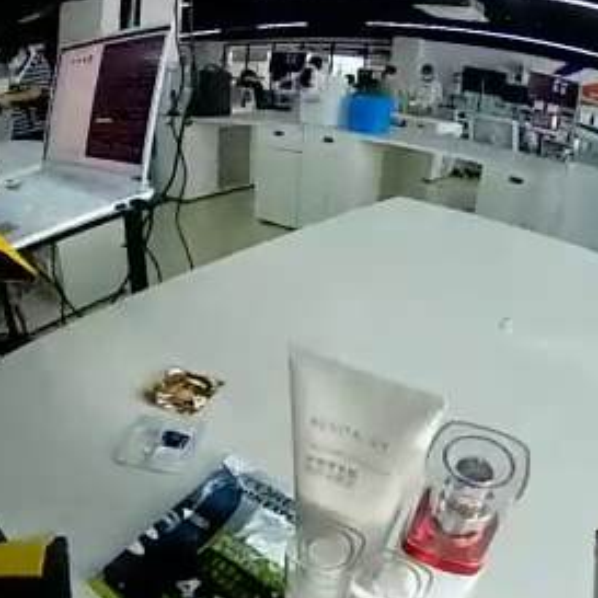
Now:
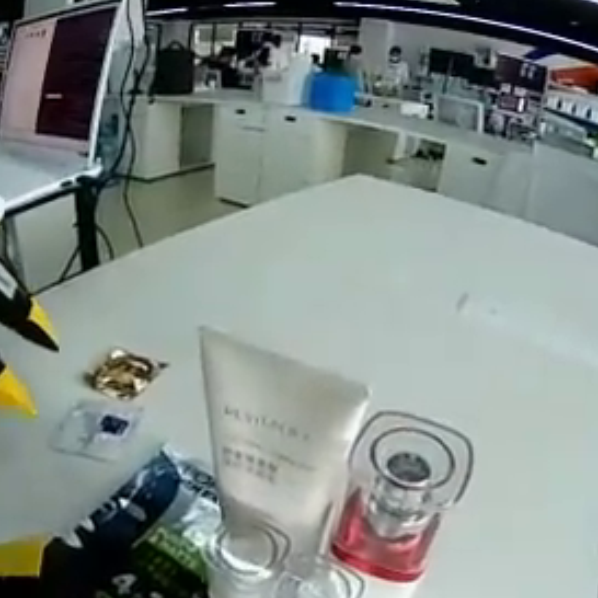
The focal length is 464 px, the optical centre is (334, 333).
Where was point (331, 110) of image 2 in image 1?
[369, 131]
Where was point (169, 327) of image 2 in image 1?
[226, 346]
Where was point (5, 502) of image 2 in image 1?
[68, 511]
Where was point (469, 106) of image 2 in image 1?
[503, 124]
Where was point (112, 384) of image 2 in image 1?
[172, 400]
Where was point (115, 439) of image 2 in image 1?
[176, 452]
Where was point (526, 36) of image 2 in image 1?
[556, 51]
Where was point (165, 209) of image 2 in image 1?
[207, 229]
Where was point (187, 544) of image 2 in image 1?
[250, 551]
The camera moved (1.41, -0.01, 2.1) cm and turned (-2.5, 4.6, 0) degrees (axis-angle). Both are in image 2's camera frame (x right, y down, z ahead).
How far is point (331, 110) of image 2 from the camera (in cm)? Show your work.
In image 1: (369, 131)
Lens distortion: too large to triangulate
Depth: about 267.4 cm
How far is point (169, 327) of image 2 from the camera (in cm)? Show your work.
In image 1: (226, 346)
Lens distortion: too large to triangulate
Depth: about 47.5 cm
